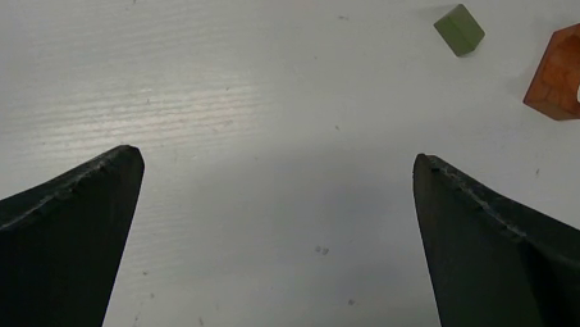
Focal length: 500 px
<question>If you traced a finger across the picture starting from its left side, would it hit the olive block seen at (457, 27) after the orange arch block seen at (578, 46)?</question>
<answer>no</answer>
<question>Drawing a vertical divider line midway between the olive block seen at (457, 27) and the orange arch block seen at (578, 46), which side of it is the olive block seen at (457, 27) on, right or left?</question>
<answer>left</answer>
